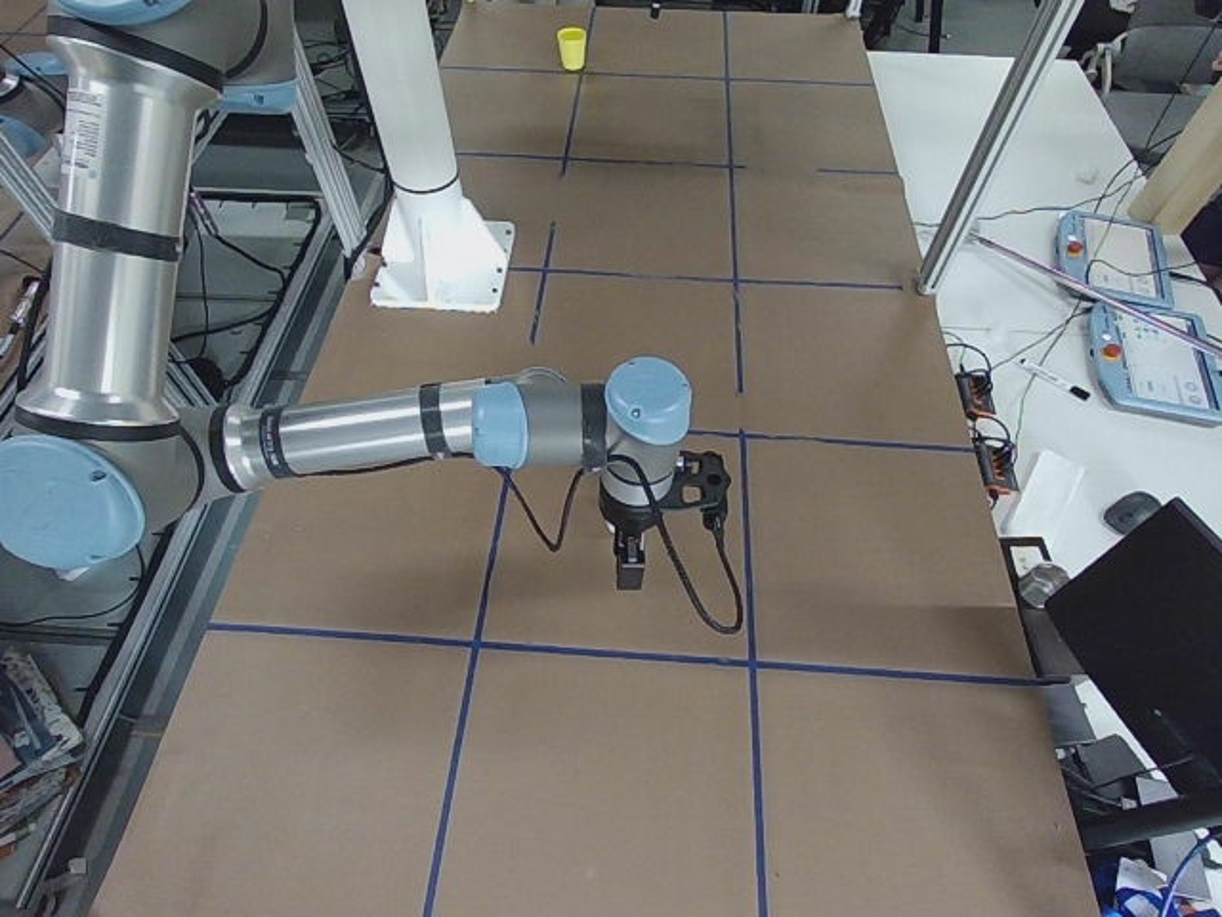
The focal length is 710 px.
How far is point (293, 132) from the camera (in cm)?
124.1
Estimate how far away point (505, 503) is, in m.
1.150
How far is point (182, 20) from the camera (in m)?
0.521
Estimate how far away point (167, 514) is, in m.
0.639
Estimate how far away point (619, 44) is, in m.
2.053
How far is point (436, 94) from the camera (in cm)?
116.1
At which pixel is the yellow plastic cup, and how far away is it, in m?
(571, 41), 1.911 m
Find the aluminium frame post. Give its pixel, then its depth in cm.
(1047, 33), 101.6 cm
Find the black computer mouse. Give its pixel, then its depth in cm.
(1127, 511), 123.9 cm
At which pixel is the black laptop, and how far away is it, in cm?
(1144, 619), 82.8 cm
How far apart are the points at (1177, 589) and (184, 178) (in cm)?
106.0
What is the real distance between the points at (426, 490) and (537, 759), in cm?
46.7
